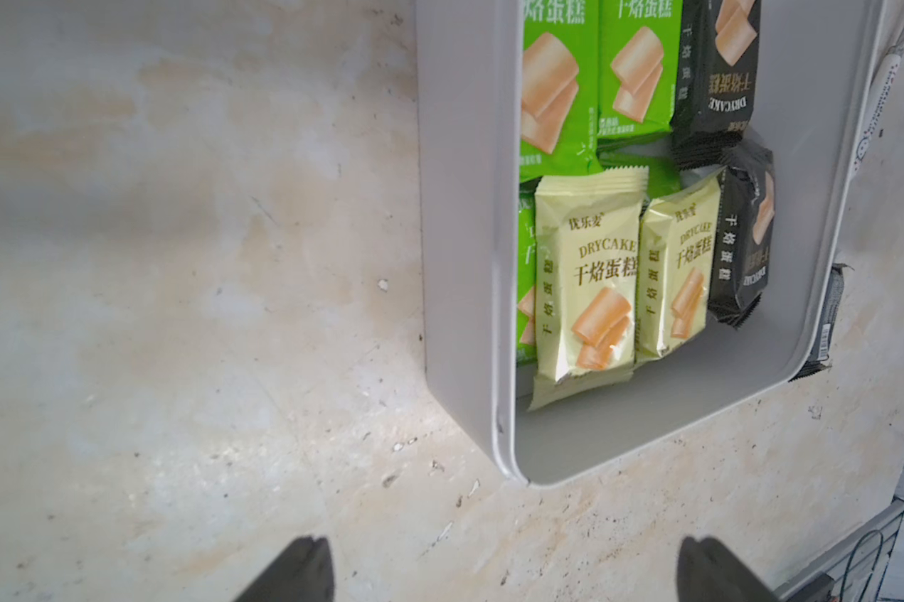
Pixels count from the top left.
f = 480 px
(1) Determine the displacement, expressed in the gripper frame, that brings the fingertips to the green cookie packet at (557, 147). Give it in centimeters. Roughly is fine. Count right and down and forward as positive.
Solution: 2, -5, 9
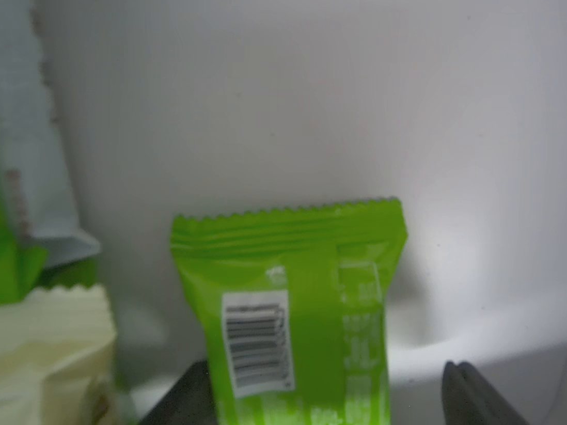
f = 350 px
(2) Determine the displacement, expressed in the gripper frame, that brings the fingertips to the green cookie packet at (287, 276). Give it in centimeters. Roughly is fine. Count right and down and forward as positive.
Solution: -1, -4, -1
